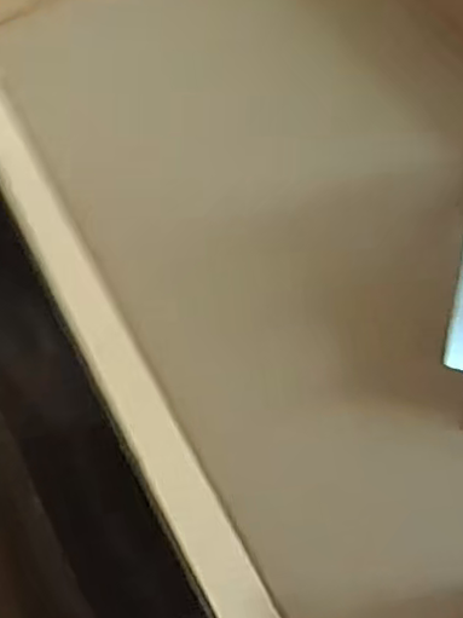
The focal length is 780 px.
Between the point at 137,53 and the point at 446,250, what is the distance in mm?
367

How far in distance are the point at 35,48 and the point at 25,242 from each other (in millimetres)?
272

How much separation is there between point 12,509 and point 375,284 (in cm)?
59.9

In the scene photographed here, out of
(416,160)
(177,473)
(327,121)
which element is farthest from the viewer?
(327,121)

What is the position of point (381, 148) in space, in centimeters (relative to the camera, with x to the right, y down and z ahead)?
(12.3, -13.3, 63.3)

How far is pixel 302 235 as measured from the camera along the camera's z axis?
705 millimetres

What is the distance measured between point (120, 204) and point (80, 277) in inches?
7.47

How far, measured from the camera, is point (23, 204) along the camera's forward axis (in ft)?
2.040

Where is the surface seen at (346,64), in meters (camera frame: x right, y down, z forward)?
(0.098, -0.208, 0.656)

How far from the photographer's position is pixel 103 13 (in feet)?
2.508

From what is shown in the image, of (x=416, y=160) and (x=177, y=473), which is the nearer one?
(x=177, y=473)

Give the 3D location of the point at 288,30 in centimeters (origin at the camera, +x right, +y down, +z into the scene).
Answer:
(5.1, -24.9, 69.6)

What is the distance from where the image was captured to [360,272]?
0.661 meters

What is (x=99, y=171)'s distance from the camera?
790mm

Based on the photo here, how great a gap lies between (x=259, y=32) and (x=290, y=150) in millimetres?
113

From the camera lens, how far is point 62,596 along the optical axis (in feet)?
3.151

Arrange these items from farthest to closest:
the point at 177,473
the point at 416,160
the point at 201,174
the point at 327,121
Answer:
the point at 201,174
the point at 327,121
the point at 416,160
the point at 177,473

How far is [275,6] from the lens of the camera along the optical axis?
708mm

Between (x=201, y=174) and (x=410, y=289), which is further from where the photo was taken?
(x=201, y=174)

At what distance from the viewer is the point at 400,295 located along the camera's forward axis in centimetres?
62.8

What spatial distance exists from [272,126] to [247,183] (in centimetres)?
5.9

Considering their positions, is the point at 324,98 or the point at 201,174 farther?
the point at 201,174

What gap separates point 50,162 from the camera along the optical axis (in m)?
0.803
